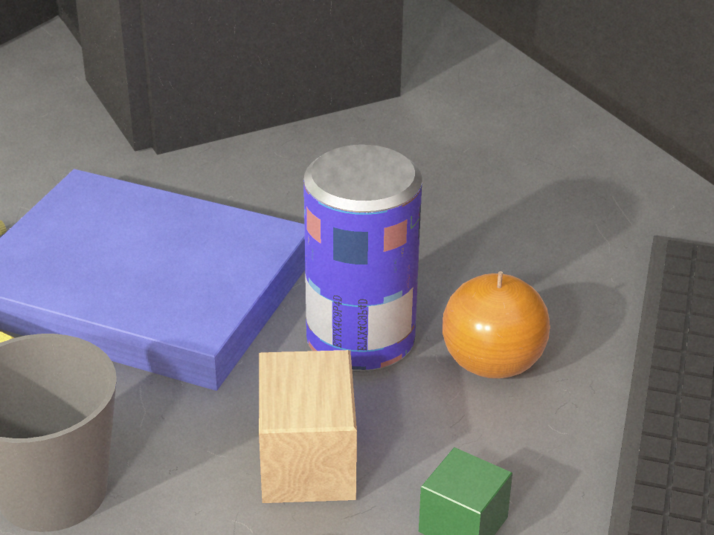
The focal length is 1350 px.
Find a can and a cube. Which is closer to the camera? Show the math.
Can: at (362, 253), depth ≈ 74.5 cm
Cube: at (465, 497), depth ≈ 67.4 cm
Compare the depths: 67.4 < 74.5
Closer to the camera: cube
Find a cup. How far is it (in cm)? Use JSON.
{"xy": [46, 404], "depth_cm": 72.6}
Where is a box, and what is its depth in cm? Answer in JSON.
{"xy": [147, 275], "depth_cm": 83.2}
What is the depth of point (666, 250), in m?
0.87
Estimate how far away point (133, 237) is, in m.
0.86
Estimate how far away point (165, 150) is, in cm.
99.6
